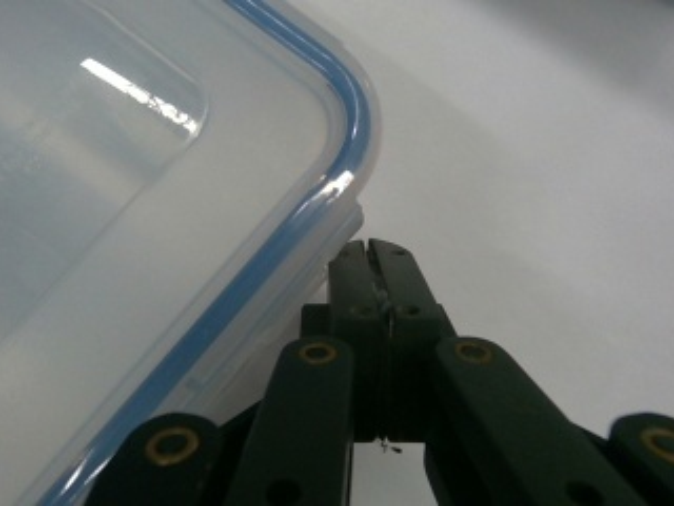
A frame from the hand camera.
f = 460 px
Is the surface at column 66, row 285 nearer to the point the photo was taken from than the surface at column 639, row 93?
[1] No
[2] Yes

2

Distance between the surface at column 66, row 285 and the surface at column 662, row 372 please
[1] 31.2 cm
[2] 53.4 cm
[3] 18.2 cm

3

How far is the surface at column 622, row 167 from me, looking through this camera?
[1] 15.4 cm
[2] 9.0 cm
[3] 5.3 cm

1

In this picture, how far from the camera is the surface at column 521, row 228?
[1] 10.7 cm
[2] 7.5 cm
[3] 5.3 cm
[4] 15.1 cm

4

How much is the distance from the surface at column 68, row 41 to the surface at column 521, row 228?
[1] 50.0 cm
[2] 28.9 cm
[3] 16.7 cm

3

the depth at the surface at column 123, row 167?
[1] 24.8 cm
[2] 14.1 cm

2

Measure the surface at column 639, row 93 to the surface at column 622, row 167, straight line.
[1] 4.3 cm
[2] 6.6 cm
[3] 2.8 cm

3

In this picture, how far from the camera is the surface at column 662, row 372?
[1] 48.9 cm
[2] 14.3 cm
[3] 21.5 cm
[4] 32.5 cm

2

